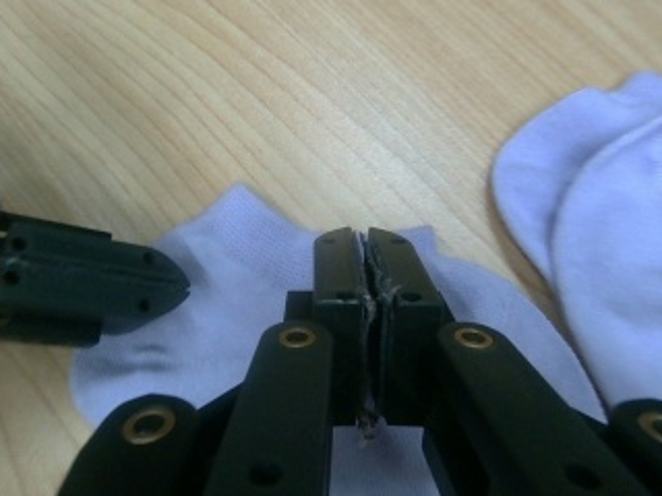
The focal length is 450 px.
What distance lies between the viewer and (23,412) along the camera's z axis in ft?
0.383

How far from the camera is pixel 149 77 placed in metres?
0.150

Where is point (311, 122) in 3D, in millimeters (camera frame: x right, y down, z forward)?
(-6, -40, 143)

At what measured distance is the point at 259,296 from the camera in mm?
119

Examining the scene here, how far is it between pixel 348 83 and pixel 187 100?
0.053 m

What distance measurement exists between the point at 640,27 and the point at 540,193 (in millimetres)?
76

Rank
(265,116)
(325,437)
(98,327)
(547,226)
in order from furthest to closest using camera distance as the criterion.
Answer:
(265,116), (547,226), (98,327), (325,437)

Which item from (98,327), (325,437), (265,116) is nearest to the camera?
(325,437)

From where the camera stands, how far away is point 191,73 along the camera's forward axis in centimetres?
15.0

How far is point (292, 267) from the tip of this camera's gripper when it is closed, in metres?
0.017

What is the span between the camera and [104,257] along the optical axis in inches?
3.82

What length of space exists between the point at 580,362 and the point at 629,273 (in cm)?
2.6

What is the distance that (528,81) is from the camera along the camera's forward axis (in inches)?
5.72

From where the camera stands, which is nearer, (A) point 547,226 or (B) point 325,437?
(B) point 325,437

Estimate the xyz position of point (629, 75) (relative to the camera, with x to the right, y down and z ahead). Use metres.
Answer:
(0.094, -0.055, 0.145)

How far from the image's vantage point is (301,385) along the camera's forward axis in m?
0.062

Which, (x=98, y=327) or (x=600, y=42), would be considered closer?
(x=98, y=327)

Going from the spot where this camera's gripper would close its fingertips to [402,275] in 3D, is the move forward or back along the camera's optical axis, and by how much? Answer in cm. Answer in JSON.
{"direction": "back", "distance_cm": 2.9}

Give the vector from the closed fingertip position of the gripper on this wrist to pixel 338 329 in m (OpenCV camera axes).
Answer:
(-0.003, 0.006, -0.035)

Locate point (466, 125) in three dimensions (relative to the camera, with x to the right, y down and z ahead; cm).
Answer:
(4.2, -3.8, 14.1)

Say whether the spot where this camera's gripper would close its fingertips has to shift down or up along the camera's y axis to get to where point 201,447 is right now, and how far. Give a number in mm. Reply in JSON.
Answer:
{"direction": "down", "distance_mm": 18}

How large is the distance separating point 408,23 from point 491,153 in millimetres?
55

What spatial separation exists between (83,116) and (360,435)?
132 millimetres

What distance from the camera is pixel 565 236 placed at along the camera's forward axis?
0.117 metres

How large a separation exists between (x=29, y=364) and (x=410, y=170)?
12.2 centimetres

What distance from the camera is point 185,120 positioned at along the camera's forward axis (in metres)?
0.144
